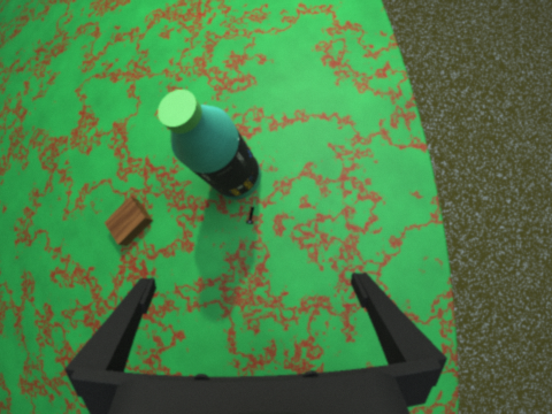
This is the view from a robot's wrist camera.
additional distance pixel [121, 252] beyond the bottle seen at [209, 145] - 0.141 m
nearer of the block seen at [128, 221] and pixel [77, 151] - the block seen at [128, 221]
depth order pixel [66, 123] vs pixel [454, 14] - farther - pixel [454, 14]
